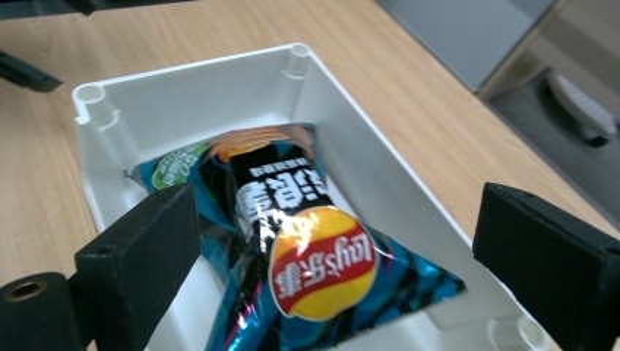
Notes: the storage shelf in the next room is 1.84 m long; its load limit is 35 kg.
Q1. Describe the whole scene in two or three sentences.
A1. A shiny, mostly blue and black Lay's snack bag lies in an open white plastic container on a light wood-grain surface. Two black gripper fingers reach in from the left and right edges of the view. Some grey and dark objects are blurred in the background.

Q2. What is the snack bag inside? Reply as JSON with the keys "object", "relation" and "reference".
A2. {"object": "snack bag", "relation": "in", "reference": "white container"}

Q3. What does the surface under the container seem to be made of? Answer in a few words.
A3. Wood or wood-look laminate

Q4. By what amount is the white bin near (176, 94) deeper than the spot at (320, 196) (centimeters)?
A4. Roughly 8.7cm.

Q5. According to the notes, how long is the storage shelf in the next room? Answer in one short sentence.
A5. The storage shelf is 1.84 m long.

